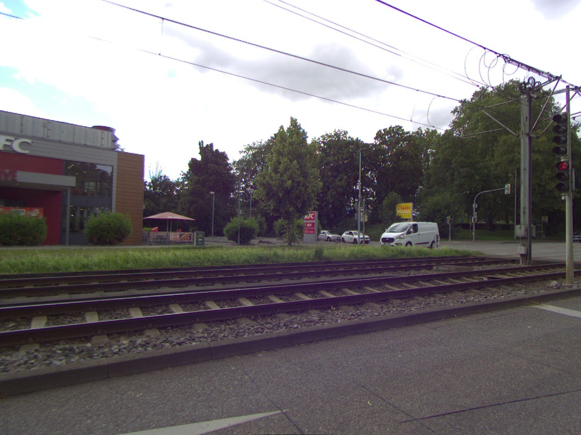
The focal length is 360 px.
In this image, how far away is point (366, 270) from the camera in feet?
38.2

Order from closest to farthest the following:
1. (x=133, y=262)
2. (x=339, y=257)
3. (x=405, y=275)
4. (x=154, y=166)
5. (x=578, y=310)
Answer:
(x=578, y=310)
(x=405, y=275)
(x=133, y=262)
(x=339, y=257)
(x=154, y=166)

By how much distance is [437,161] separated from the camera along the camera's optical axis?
5563 centimetres

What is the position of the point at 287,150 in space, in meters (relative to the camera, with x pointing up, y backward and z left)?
(4.70, -26.22, 0.19)

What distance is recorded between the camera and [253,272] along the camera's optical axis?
11178 millimetres

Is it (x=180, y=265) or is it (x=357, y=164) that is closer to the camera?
(x=180, y=265)

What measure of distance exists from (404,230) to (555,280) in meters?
14.4

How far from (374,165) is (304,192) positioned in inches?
1386

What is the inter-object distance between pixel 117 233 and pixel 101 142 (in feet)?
39.3

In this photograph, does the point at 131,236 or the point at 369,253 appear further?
the point at 131,236

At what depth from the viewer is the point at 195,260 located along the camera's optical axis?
11.4 metres

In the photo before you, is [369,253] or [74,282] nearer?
[74,282]

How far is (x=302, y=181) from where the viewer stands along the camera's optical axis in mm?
25202

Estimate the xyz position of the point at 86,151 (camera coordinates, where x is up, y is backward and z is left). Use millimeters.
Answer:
(5223, -29497, 16720)

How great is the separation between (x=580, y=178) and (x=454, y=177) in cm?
2165

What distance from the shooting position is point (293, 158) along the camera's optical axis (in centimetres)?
2444

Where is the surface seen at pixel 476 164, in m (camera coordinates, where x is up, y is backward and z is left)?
(7.15, -49.86, -26.02)

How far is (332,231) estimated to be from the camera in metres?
45.8

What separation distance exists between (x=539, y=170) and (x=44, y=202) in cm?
6019

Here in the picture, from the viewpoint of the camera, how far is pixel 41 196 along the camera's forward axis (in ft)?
90.4

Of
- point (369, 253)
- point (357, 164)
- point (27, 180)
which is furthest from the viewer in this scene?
point (357, 164)

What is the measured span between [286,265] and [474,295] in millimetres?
6151

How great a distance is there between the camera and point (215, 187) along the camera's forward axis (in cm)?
5362
